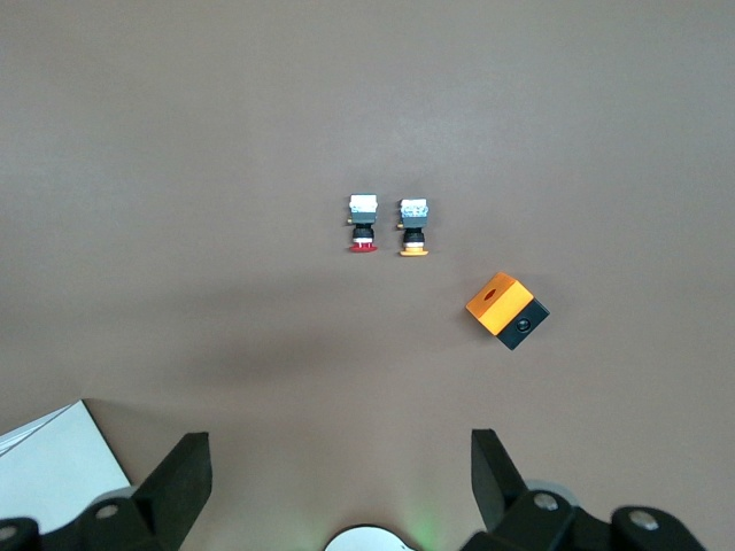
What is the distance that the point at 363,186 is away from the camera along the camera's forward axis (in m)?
0.615

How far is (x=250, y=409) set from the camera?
66.9 centimetres

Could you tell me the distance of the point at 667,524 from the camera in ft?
0.306

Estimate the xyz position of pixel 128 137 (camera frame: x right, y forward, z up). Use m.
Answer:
(-0.328, 0.598, 0.190)

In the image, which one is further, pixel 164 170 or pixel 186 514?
pixel 164 170

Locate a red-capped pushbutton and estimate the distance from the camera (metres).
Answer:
[363, 222], 0.597 metres

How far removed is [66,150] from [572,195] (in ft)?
2.303

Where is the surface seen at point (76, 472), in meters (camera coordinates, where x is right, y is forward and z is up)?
(-0.395, 0.591, -0.262)

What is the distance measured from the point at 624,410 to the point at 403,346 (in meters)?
0.361

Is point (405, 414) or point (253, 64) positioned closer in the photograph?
point (253, 64)

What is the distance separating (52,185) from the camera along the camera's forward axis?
1.988 ft

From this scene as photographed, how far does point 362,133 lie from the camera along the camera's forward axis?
603 millimetres

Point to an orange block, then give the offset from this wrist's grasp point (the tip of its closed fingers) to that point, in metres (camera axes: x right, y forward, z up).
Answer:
(505, 310), offset (0.185, 0.408, 0.017)

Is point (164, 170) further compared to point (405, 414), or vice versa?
point (405, 414)

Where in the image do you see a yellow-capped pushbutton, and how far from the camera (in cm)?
[412, 226], 59.9 cm

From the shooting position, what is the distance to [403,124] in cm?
60.2

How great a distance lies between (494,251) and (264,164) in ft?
1.129

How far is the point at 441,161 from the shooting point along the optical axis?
2.007 feet

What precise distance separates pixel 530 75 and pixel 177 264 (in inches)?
21.74

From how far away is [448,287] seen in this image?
64.4 centimetres
